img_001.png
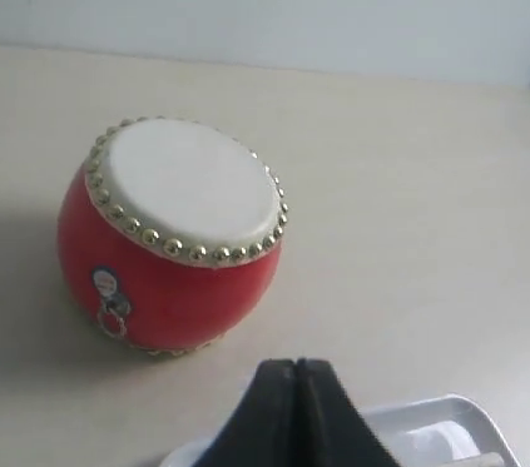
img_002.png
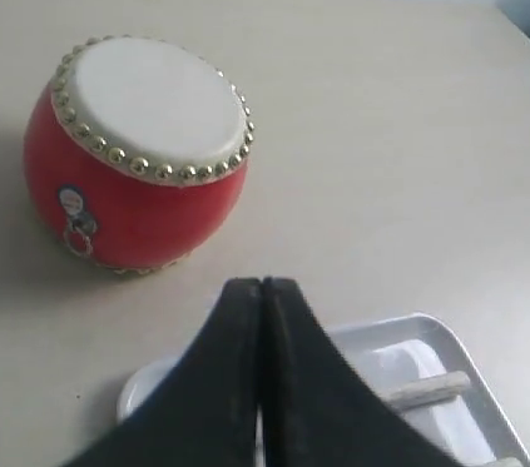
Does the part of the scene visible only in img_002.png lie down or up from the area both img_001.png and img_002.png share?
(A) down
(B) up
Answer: (A) down
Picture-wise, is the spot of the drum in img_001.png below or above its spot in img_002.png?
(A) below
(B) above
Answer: (A) below
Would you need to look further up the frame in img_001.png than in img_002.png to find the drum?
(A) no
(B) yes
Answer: (A) no
